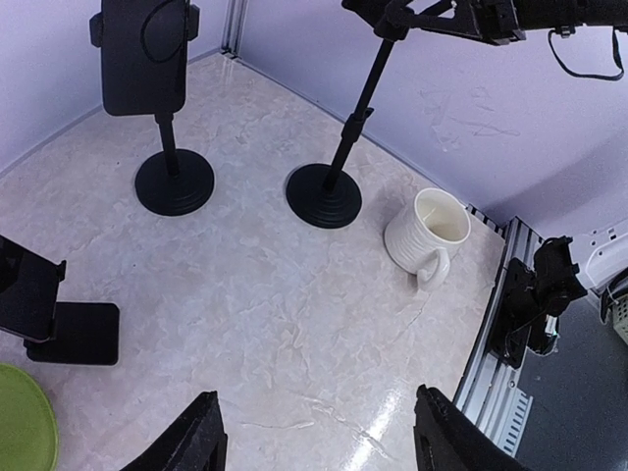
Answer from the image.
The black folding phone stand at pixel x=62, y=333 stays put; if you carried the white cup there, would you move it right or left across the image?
left
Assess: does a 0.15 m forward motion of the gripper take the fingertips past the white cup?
No.
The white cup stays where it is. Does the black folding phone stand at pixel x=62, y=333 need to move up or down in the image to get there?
up
